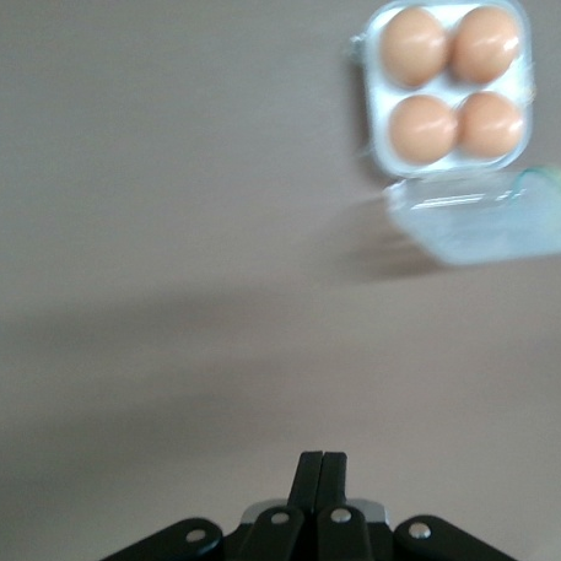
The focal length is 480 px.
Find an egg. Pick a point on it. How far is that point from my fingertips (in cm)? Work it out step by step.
Where the fingertips would meet: at (323, 479), depth ≈ 16.4 cm
Egg: at (414, 42), depth ≈ 28.2 cm
Forward = object depth - fingertip depth = 28.2 - 16.4 = 11.8 cm
Right of the fingertips ≈ 4.7 cm
Down from the fingertips ≈ -21.6 cm
Distance = √(forward² + right² + down²) = √(11.8² + 4.7² + (-21.6)²) = 25.1 cm
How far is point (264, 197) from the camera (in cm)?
31.9
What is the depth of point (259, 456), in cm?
36.2
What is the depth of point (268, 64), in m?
0.301
